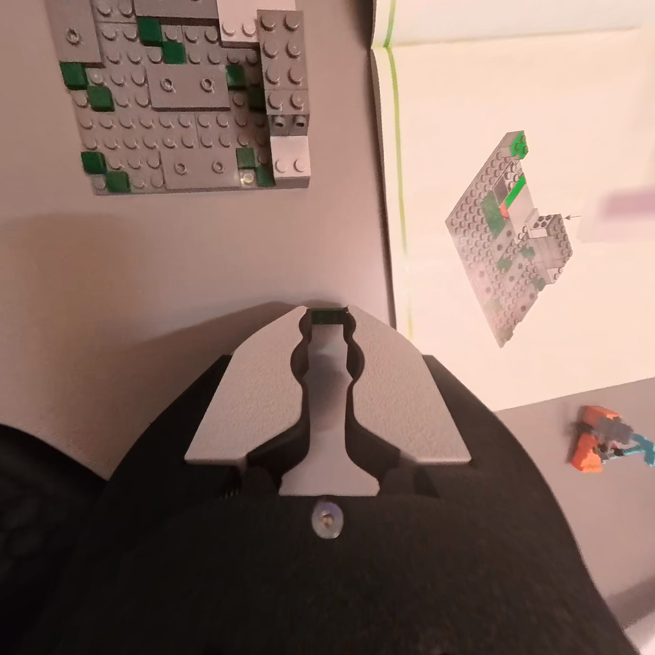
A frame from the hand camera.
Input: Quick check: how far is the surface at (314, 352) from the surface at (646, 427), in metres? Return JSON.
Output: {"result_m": 0.245}
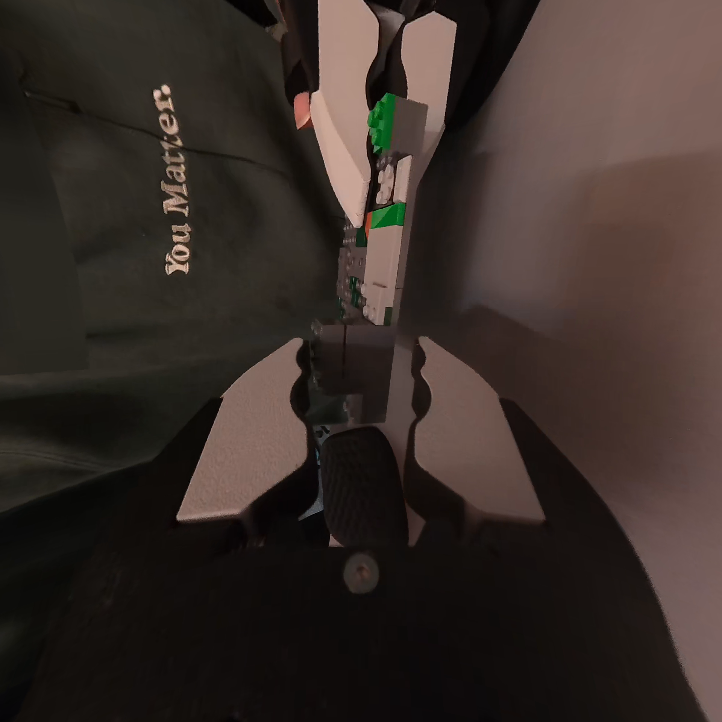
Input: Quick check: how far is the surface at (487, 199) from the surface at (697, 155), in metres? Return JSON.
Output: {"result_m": 0.092}
